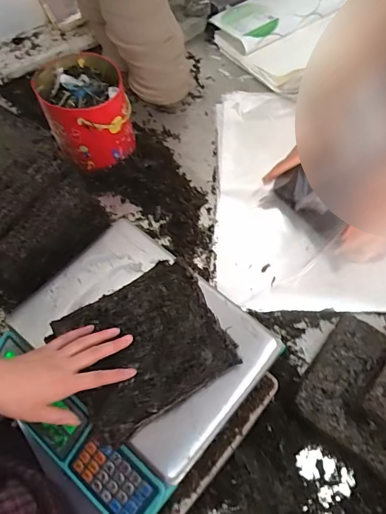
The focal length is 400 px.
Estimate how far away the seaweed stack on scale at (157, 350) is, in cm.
54.0
